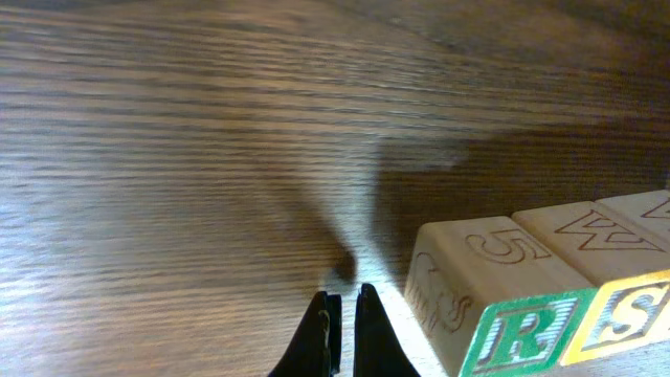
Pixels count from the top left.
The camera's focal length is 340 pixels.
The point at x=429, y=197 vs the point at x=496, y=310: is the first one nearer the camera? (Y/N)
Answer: N
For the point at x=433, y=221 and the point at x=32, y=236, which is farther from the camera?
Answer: The point at x=433, y=221
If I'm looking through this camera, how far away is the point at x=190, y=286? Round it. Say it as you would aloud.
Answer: Three inches
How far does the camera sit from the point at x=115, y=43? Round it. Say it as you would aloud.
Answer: Two inches
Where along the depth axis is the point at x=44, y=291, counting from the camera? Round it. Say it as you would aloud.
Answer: Three inches
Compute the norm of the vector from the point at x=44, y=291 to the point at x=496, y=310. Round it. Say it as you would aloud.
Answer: Four inches
